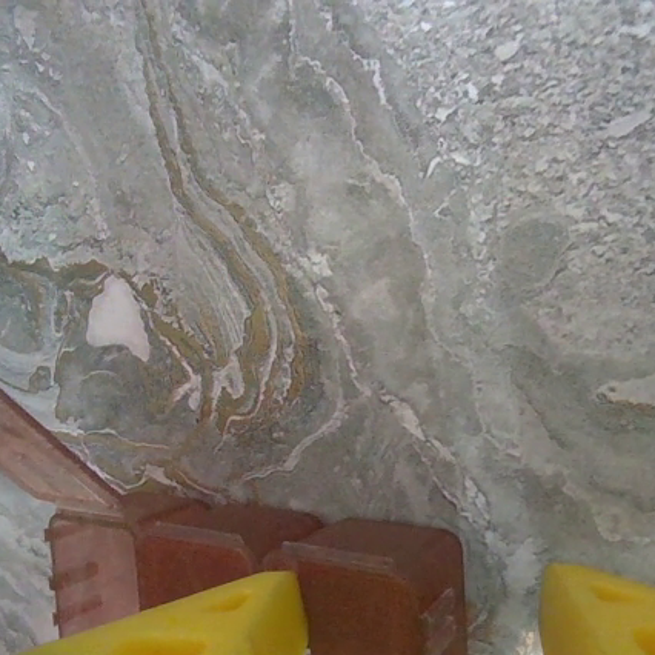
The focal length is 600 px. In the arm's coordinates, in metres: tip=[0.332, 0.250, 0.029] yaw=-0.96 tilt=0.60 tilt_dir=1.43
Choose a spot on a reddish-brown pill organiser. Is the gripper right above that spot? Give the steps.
Reddish-brown pill organiser: pixel (368, 631)
Going straight down, the gripper lands at: (420, 597)
Gap right in the picture ~ -0.005 m
Gap up in the picture ~ -0.002 m
Picture right, in the arm's axes = (cos(yaw), sin(yaw)) = (cos(-0.96), sin(-0.96)) = (0.574, -0.819)
Picture up, in the arm's axes = (-sin(yaw), cos(yaw)) = (0.819, 0.574)
Move = gap right * picture right + gap up * picture up = -0.005 * (0.574, -0.819) + (-0.002) * (0.819, 0.574) = (-0.005, 0.003) m
Goal = tip + move = (0.332, 0.250) + (-0.005, 0.003) = (0.327, 0.253) m
Distance to move = sqrt((-0.005)**2 + 0.003**2) = 0.006 m
Lined up (within 0.02 m)? 0.006 < 0.02, so yes
